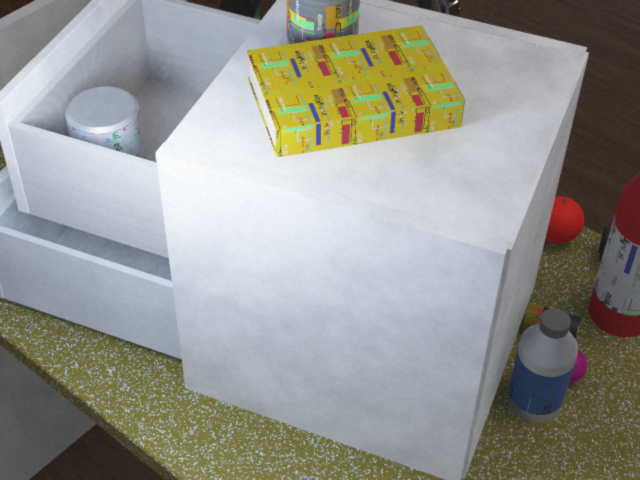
How far does the camera sit from the book at x=353, y=90? Give it in millimetres. Roughly is fine.

965mm

quick q: the bottle at x=543, y=368 farther from cam than the point at x=555, y=286?

Nope

The point at x=157, y=325 — depth? Give it in millimetres. Roughly is fine.

1180mm

the depth at the point at x=204, y=10? Give it in millimetres. Roughly is fine.

1188mm

Quick one: depth of the point at x=296, y=374? Give it in millimetres. Roughly is fine.

1097mm

how far apart the point at x=179, y=341 and the point at x=204, y=10
Give it in millimetres. Roughly is fine.

366mm

